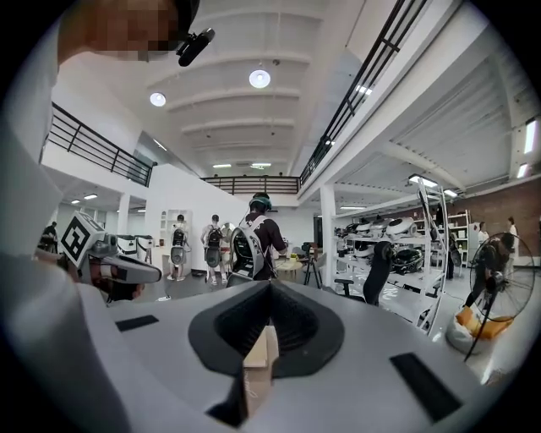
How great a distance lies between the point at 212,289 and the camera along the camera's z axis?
8.088ft

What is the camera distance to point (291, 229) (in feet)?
19.30

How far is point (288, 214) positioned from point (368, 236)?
14.627 feet

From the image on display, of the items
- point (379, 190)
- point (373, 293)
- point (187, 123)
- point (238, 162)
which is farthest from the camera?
point (238, 162)

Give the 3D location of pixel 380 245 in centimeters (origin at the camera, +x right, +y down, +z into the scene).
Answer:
(107.5, 27.4, 101.9)

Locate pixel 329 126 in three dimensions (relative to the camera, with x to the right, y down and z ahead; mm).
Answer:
(1344, -2131, 2460)

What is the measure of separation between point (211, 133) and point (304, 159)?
5.17 m

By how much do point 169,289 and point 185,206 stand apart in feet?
7.72

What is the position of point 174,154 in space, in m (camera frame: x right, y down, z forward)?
(-4.880, -3.200, 5.141)

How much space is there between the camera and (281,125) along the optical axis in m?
5.11

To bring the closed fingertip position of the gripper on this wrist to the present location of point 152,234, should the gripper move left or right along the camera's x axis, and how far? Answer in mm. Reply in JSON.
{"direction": "left", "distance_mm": 3912}

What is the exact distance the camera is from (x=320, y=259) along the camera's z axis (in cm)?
254.9

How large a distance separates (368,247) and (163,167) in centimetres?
621.3

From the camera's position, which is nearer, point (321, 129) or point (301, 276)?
point (301, 276)

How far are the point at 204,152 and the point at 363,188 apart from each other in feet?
26.76

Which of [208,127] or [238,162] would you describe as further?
[238,162]

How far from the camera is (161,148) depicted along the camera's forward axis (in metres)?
4.94

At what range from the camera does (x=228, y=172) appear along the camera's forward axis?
25.755 ft

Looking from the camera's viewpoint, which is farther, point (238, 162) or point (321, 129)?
point (238, 162)

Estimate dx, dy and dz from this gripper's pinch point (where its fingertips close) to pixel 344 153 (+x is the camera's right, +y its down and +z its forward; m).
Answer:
(1.230, -1.134, 1.738)

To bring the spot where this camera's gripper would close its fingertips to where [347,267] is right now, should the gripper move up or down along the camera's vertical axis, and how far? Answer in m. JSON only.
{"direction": "down", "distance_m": 1.172}

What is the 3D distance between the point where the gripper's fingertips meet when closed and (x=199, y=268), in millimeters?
4127

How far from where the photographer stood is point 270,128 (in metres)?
5.26

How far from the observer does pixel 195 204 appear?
349.3 cm

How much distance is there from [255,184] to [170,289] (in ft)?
14.98

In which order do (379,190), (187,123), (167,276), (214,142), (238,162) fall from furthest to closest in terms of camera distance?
1. (238,162)
2. (214,142)
3. (187,123)
4. (379,190)
5. (167,276)

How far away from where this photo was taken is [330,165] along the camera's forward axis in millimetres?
2344
